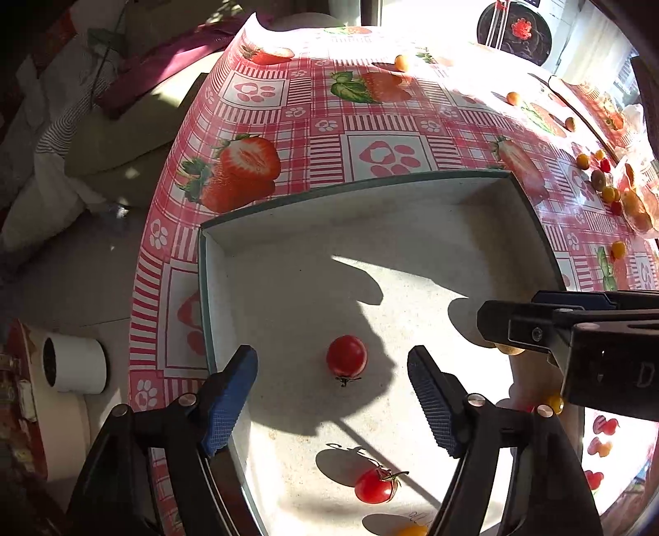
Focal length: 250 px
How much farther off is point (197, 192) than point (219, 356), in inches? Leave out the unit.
1.7
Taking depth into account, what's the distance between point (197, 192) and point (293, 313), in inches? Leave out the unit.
4.6
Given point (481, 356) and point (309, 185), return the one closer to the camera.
point (481, 356)
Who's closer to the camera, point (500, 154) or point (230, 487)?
point (230, 487)
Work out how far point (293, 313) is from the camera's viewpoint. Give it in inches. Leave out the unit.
5.8
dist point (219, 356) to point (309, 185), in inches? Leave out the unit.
5.3
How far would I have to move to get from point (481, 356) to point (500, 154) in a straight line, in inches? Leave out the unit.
7.5
